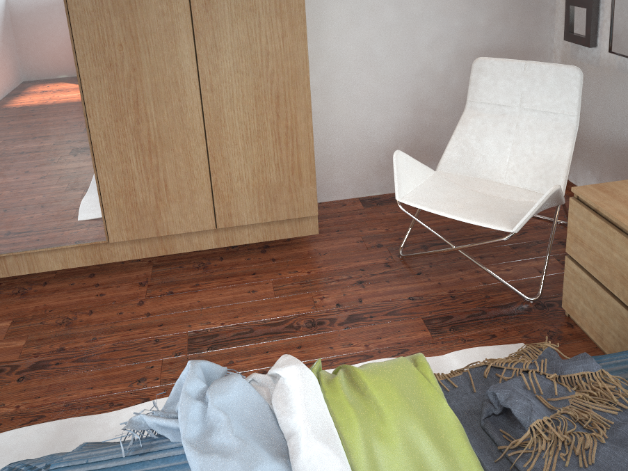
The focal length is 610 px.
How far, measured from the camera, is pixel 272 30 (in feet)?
7.42

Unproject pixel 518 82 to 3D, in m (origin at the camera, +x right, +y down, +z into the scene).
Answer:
(0.92, -0.68, 2.64)

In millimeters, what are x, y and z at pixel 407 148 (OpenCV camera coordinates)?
(507, -464, 3250)

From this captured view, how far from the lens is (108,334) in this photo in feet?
7.92

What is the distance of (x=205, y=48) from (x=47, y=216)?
935 mm

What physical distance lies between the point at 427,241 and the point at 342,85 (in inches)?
34.6

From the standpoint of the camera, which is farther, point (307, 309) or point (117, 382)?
point (307, 309)

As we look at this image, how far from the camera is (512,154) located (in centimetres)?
269

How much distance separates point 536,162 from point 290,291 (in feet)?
3.90

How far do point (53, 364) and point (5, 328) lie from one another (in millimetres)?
365

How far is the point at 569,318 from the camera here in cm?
232

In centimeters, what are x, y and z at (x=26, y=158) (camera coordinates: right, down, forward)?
(-112, -30, 235)

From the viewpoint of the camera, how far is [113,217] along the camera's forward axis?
8.24ft

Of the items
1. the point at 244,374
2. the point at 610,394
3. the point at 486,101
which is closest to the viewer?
the point at 610,394

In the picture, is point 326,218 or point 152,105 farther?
point 326,218

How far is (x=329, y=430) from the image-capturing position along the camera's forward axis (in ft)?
4.58

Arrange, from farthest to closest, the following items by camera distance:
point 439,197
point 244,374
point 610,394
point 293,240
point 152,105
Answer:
1. point 293,240
2. point 439,197
3. point 152,105
4. point 244,374
5. point 610,394

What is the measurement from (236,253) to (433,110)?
127 cm

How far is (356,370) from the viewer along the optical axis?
1.56 meters

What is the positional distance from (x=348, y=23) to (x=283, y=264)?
121cm

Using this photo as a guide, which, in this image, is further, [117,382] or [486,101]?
[486,101]

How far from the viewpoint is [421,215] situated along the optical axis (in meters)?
3.11

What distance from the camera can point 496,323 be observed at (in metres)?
2.32
